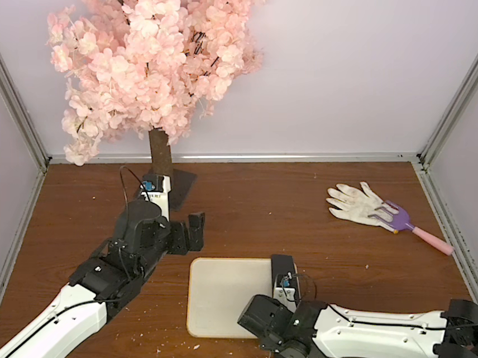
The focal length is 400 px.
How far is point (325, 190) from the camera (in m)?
1.15
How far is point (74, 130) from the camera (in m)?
0.81
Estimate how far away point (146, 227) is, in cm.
58.5
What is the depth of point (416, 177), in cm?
119.3
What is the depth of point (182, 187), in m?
1.17
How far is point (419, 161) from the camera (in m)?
1.26
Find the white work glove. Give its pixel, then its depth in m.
(347, 202), 1.123 m
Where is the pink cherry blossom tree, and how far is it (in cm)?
(127, 71), 63.3 cm
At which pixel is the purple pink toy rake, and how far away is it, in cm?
(401, 222), 106.5 cm
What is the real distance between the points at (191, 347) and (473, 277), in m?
0.73
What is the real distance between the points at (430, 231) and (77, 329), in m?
0.92
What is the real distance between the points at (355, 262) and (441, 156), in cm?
48.3
